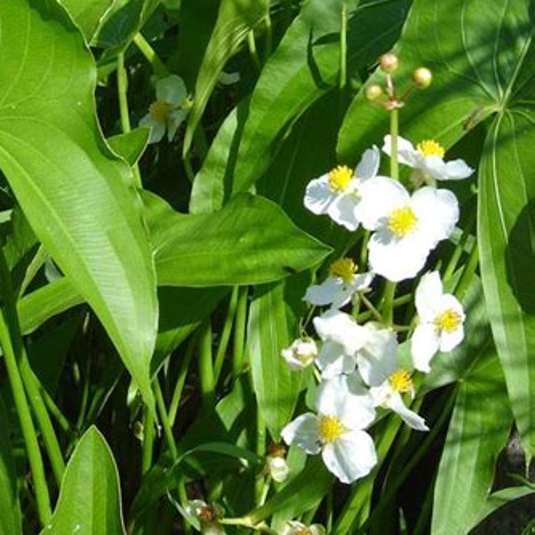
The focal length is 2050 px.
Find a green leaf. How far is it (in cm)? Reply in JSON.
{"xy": [316, 56], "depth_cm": 90.8}
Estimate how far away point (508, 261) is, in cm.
82.5
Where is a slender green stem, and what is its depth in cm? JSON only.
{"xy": [10, 364], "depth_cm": 83.1}
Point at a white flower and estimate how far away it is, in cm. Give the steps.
Location: (338, 430)
Edge pixels: (327, 380), (348, 481)
Apparent size = sqrt((348 - 327)^2 + (481 - 380)^2) = 103 px
Real size ≈ 3.8 cm
Depth = focal length * real size / apparent size = 2050 * 3.8 / 103 = 75.6 cm
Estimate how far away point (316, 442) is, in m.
0.780
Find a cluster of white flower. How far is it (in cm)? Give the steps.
Location: (374, 345)
Edge pixels: (338, 476), (409, 143)
Apparent size = sqrt((409 - 338)^2 + (476 - 143)^2) = 340 px
Real size ≈ 12.5 cm
Depth = focal length * real size / apparent size = 2050 * 12.5 / 340 = 75.4 cm
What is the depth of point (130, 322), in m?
0.786
